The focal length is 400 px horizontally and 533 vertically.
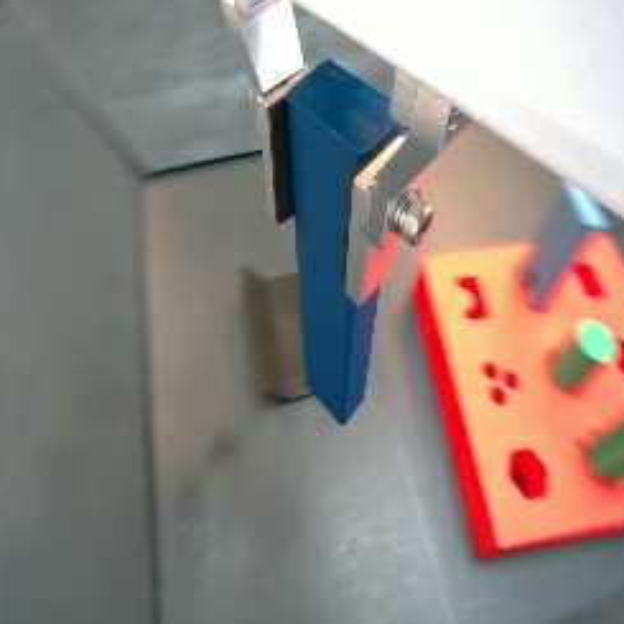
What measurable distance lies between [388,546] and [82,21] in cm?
63.7

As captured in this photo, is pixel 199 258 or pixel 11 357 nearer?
pixel 11 357

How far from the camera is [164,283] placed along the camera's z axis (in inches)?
18.97

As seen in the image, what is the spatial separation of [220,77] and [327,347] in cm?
48.4

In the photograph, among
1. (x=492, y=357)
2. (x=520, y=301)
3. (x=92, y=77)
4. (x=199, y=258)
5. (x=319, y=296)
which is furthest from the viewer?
(x=92, y=77)

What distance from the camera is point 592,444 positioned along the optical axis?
34.9 centimetres

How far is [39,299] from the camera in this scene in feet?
1.221

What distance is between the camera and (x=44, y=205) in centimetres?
41.8

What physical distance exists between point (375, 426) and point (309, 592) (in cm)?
13.5

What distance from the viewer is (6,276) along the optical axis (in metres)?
0.359

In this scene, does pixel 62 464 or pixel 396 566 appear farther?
pixel 396 566

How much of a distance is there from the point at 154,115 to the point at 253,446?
37.4 cm

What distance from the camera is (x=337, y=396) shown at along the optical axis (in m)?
0.213

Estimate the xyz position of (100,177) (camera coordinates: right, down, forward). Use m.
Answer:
(-0.264, -0.127, 0.492)

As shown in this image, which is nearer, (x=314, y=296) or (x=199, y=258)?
(x=314, y=296)

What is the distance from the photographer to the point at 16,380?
0.330m

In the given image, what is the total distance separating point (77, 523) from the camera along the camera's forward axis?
0.319m

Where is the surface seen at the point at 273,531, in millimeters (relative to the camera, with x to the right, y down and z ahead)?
(-36, 155, 372)

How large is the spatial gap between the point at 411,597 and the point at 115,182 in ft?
1.608

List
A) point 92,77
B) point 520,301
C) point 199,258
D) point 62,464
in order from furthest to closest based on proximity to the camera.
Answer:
point 92,77 > point 199,258 > point 520,301 > point 62,464

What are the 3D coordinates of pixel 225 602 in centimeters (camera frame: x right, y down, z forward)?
(-7.6, 19.2, 34.7)

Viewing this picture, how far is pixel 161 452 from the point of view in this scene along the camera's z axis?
39.9cm

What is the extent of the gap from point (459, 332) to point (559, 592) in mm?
195
